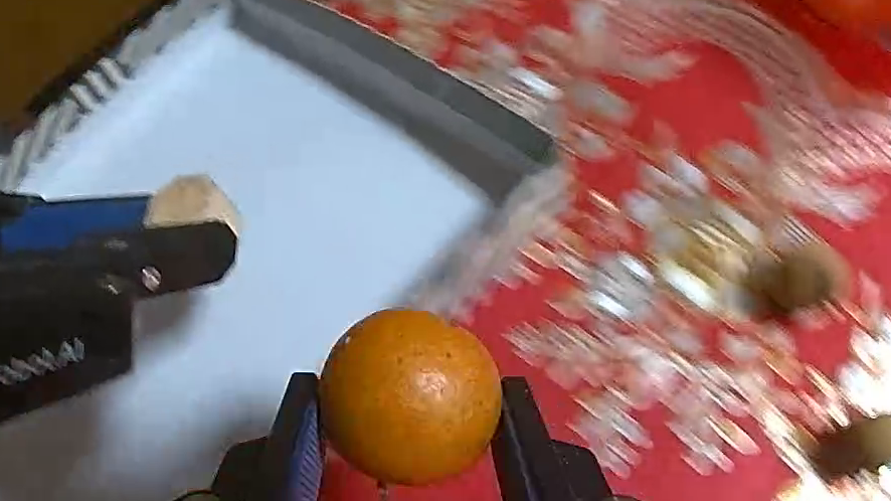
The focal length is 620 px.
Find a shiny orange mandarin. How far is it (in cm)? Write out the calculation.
Position in the image: (409, 389)
Edge pixels: (320, 397), (500, 397)
Size in the image = 500 − 320 = 180 px
Real size ≈ 3.2 cm
Depth = focal length × real size ÷ size in the image = 620 × 3.2 ÷ 180 = 11.0 cm
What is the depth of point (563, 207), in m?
0.232
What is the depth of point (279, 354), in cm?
22.4
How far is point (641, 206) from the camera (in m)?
0.225
